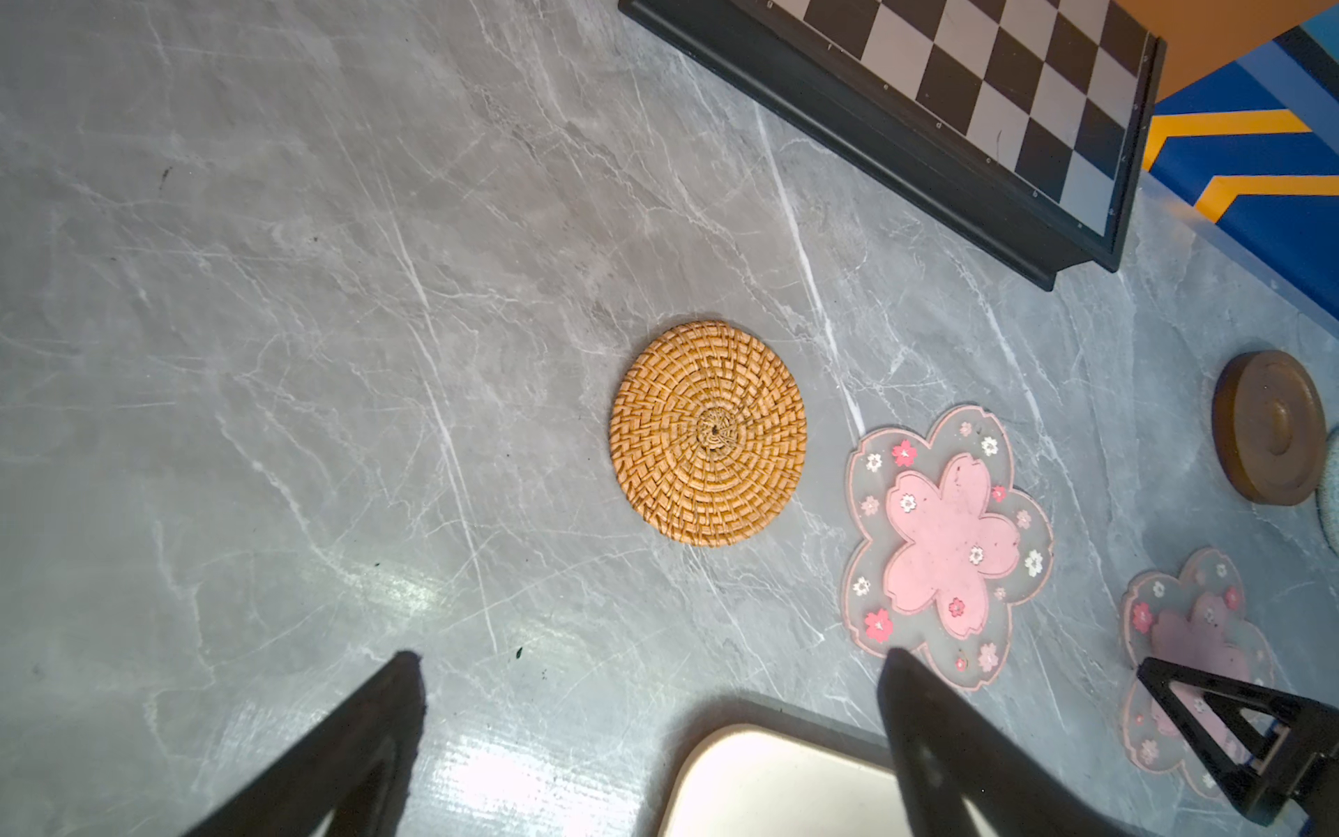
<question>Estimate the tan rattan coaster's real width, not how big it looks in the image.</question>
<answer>approx. 11 cm</answer>
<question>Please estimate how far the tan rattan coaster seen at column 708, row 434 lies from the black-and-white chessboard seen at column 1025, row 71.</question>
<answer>approx. 27 cm</answer>
